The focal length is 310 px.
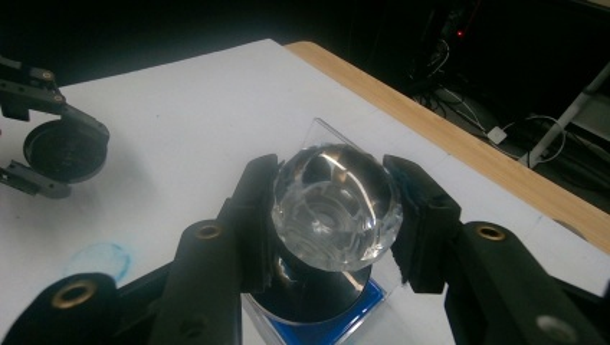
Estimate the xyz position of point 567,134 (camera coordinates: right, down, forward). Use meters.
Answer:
(1.208, -0.174, 1.423)

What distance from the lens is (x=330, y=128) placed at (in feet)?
0.89

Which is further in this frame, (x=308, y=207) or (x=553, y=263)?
(x=553, y=263)

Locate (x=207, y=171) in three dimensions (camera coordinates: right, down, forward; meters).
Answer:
(-0.105, 0.000, 0.341)

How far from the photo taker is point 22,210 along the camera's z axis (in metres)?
0.28

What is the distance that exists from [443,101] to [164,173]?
179.4 centimetres

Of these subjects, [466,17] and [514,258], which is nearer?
[514,258]

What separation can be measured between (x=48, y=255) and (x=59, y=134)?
101 millimetres

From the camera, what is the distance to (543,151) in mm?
1438

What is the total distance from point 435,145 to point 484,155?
3.23 inches

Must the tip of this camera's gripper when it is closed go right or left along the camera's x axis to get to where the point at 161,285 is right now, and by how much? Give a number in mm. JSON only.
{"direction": "left", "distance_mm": 40}

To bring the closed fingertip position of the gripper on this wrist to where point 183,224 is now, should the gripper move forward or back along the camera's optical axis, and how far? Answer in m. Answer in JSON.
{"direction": "forward", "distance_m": 0.178}

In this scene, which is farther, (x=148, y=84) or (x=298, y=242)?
(x=148, y=84)

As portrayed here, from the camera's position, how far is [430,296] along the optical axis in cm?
26.4

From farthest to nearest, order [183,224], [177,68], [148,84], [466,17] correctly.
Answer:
[466,17]
[177,68]
[148,84]
[183,224]

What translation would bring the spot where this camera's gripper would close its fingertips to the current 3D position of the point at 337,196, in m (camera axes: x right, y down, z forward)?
(0.000, 0.000, -0.026)

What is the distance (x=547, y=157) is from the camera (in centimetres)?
146.0

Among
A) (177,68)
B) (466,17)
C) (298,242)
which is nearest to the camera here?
(298,242)

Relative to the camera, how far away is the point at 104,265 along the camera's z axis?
0.840 feet

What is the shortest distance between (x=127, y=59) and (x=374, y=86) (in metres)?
0.50

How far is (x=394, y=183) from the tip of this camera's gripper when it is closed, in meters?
0.03

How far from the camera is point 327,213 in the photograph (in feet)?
0.28

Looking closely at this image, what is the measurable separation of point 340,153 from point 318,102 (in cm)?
38.1

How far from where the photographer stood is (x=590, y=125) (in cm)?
131.3

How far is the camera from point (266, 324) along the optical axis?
235 millimetres

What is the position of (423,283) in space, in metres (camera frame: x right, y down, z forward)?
(0.031, 0.029, 0.081)

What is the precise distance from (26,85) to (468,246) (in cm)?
32.8
